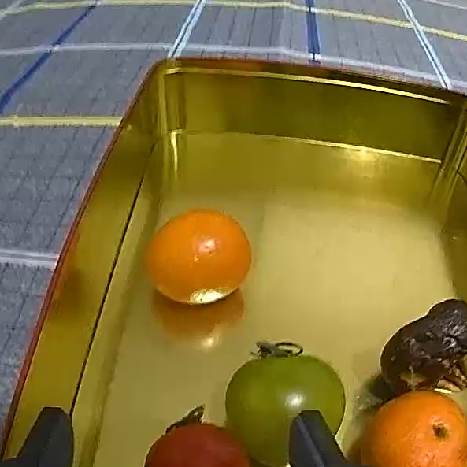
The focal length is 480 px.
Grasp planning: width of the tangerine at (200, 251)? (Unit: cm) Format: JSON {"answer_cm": 3.8}
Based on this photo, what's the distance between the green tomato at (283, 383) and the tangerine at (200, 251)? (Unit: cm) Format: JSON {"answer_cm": 5.8}
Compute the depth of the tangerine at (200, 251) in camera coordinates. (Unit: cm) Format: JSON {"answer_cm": 17.1}
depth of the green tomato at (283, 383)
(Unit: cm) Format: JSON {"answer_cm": 13.6}
